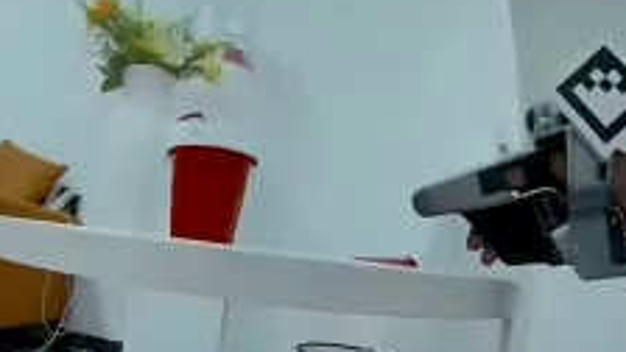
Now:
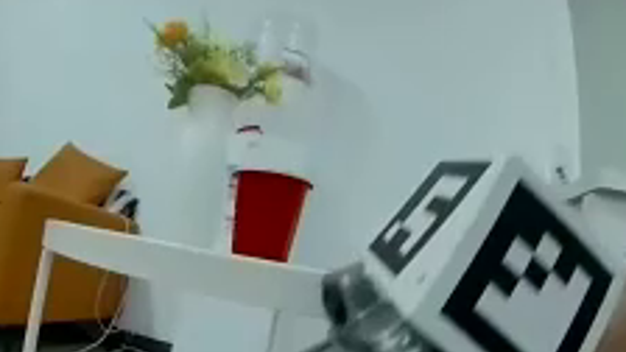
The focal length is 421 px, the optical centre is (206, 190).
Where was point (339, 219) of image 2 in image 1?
[282, 193]
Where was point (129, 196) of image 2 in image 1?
[71, 193]
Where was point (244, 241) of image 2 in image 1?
[183, 223]
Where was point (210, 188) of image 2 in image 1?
[150, 173]
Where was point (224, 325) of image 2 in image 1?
[175, 319]
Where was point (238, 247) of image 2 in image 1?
[178, 230]
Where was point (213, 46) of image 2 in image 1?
[147, 23]
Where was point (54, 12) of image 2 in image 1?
out of view
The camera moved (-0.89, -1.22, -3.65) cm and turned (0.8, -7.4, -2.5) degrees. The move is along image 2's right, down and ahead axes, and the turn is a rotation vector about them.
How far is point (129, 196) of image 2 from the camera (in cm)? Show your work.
In image 1: (71, 193)
Lens distortion: small
With the camera's turn undone = (71, 193) rotated by (-0.8, 7.4, 2.5) degrees = (129, 194)
Disparity in y = 194 - 196 = -2 px, too small to triangulate
Estimated depth: about 171.4 cm
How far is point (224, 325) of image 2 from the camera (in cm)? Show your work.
In image 1: (175, 319)
Lens distortion: small
With the camera's turn undone = (175, 319) rotated by (-0.8, 7.4, 2.5) degrees = (224, 325)
Disparity in x = 224 - 224 = 0 px, too small to triangulate
Estimated depth: about 119.3 cm
